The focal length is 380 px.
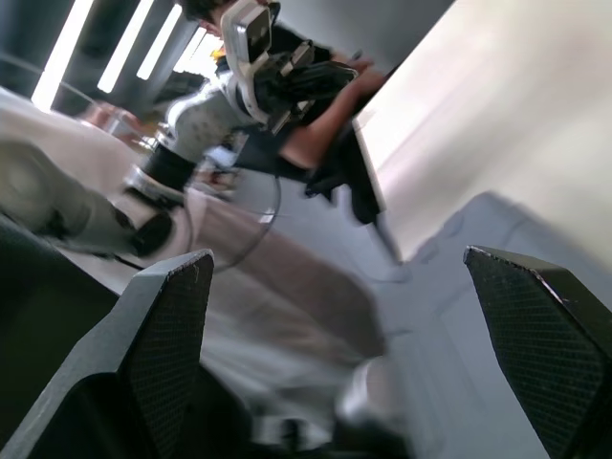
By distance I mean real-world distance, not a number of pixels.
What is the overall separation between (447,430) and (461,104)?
0.347 meters

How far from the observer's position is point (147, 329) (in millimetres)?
63

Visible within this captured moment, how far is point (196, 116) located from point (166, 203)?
113 mm

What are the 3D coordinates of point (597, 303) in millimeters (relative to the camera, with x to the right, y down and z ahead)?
(53, 13, 67)

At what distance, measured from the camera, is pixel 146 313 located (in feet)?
0.213

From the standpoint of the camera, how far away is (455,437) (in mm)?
208

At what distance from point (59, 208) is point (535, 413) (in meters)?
0.363

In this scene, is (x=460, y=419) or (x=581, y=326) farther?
(x=460, y=419)

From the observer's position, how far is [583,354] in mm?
60

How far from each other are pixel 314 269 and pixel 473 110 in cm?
52.3

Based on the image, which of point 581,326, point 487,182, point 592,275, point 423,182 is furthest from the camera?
point 423,182

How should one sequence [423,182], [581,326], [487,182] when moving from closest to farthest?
[581,326], [487,182], [423,182]

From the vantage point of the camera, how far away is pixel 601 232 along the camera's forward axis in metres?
0.195

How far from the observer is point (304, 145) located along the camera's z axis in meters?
0.895

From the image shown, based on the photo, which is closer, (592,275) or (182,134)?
(592,275)

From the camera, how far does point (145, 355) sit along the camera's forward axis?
0.063 meters

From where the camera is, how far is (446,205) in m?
0.335

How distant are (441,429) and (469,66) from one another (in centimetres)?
41.8

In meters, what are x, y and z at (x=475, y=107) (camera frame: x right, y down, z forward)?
(0.180, -0.131, 0.390)

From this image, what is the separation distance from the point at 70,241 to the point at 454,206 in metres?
0.355

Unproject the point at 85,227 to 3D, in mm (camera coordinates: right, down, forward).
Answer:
(-210, -4, 352)

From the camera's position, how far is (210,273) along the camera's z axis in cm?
10.0

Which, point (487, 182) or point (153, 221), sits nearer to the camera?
point (487, 182)
